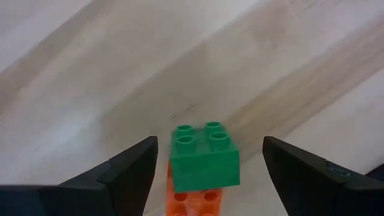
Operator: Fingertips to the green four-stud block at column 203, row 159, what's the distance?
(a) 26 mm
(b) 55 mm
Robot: a
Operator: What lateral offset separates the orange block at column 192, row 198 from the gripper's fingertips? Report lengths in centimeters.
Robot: 1.1 cm left
